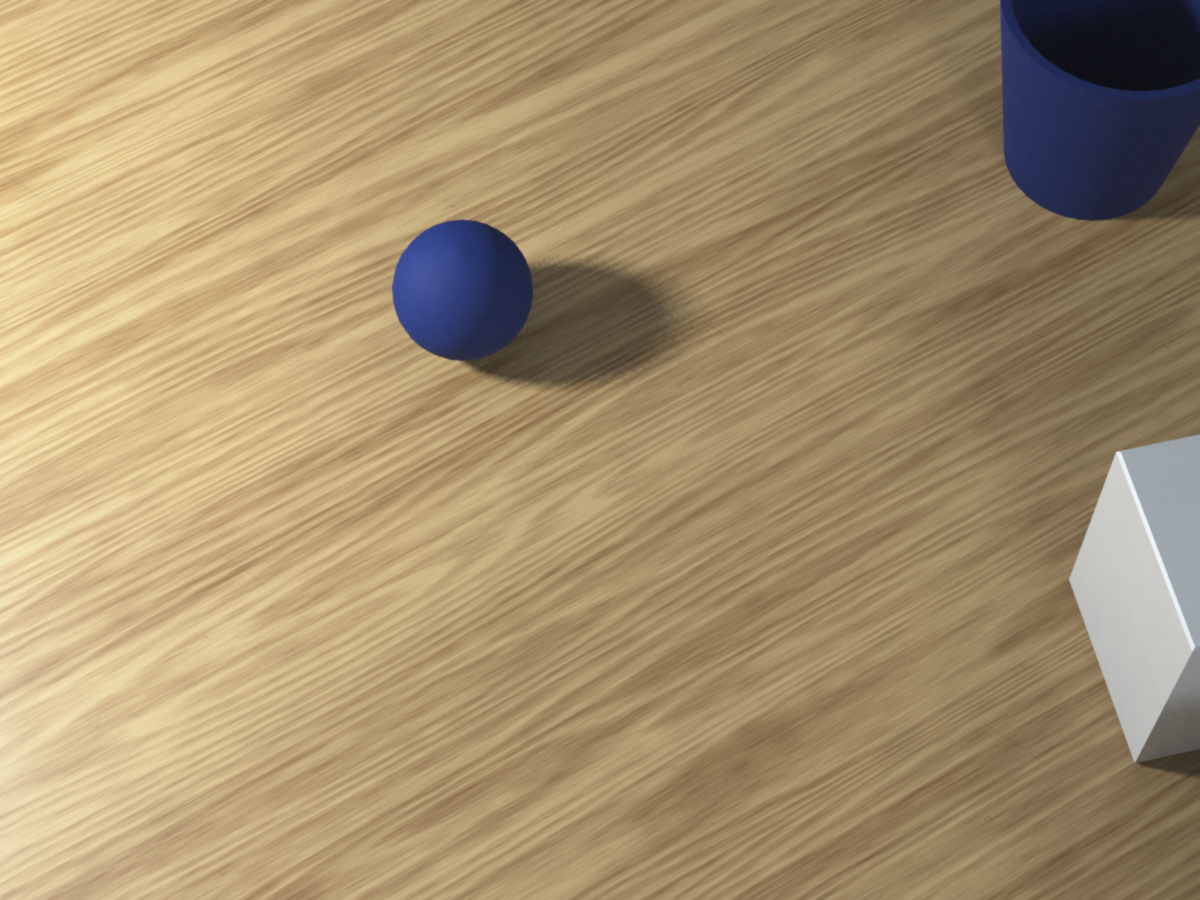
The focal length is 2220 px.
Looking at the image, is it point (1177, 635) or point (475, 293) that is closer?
point (1177, 635)

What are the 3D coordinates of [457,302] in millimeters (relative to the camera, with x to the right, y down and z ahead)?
(-42, -43, 653)

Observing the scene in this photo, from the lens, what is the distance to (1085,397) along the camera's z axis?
0.675 metres

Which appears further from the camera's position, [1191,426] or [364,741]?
[1191,426]

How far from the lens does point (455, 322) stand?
655mm

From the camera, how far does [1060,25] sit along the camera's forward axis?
70.2cm

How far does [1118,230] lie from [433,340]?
0.727 feet

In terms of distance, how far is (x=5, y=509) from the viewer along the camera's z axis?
66.6 centimetres

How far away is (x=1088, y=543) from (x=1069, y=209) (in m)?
0.132

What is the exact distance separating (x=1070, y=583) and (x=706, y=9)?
23.9cm

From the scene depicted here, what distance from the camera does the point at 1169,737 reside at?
604 millimetres

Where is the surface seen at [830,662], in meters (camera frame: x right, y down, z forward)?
(0.066, 0.061, 0.635)

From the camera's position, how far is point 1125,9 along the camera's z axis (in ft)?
2.289

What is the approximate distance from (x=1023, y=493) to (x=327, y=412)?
8.34 inches

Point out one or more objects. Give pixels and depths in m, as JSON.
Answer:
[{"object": "ball", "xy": [462, 290], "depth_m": 0.652}]

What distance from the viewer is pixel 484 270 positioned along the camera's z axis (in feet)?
2.146

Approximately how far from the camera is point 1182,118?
650 mm

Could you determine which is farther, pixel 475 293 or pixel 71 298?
pixel 71 298
